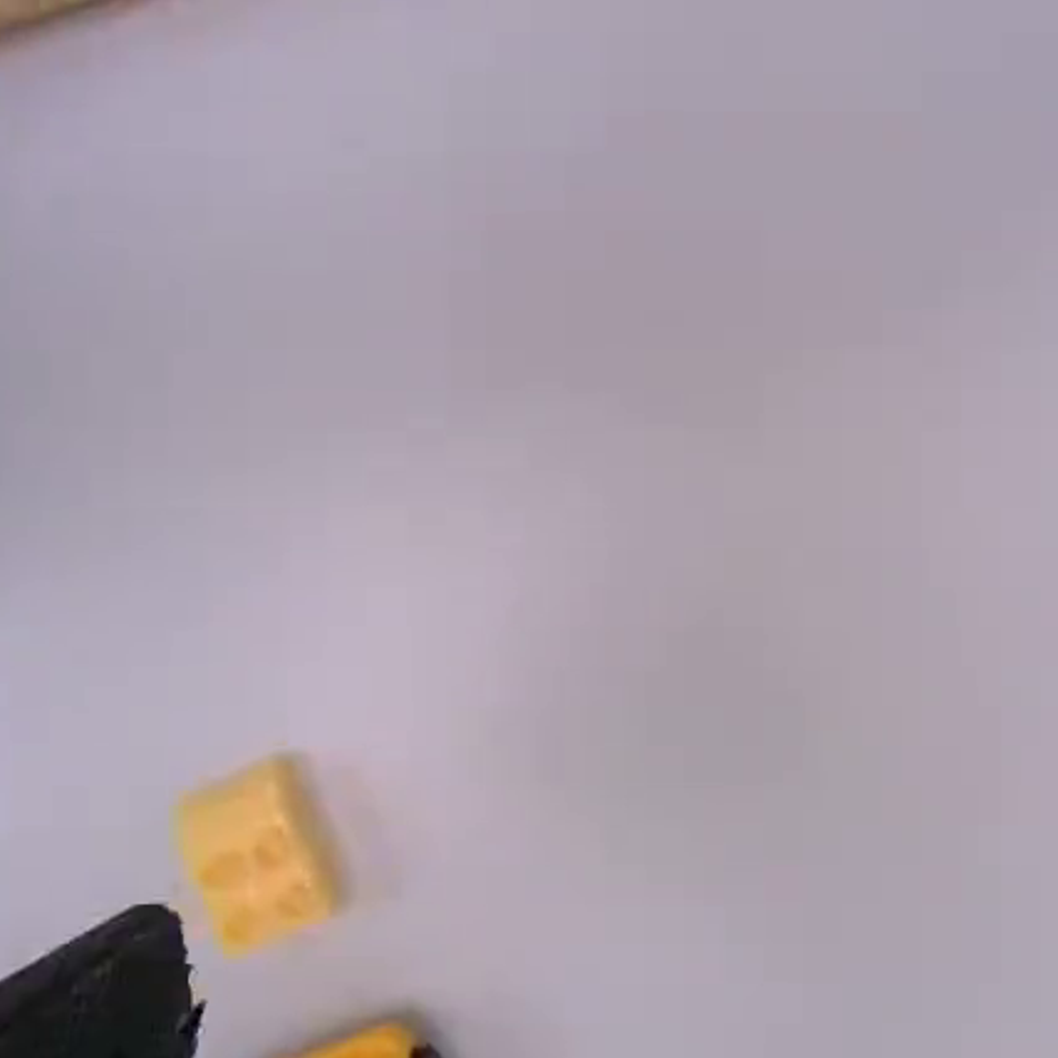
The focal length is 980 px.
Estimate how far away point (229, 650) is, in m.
0.29
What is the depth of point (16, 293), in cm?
28.6
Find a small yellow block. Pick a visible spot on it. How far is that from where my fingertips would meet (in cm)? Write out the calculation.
Where the fingertips would meet: pixel (654, 954), depth ≈ 9.5 cm
Small yellow block: pixel (256, 861), depth ≈ 26.7 cm
Ahead = object depth - fingertip depth = 26.7 - 9.5 = 17.2 cm
Right of the fingertips ≈ -10.8 cm
Down from the fingertips ≈ 3.8 cm
Straight-line distance = sqrt(ahead^2 + right^2 + down^2) = sqrt(17.2^2 + (-10.8)^2 + 3.8^2) = 20.7 cm
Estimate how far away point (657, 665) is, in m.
0.29
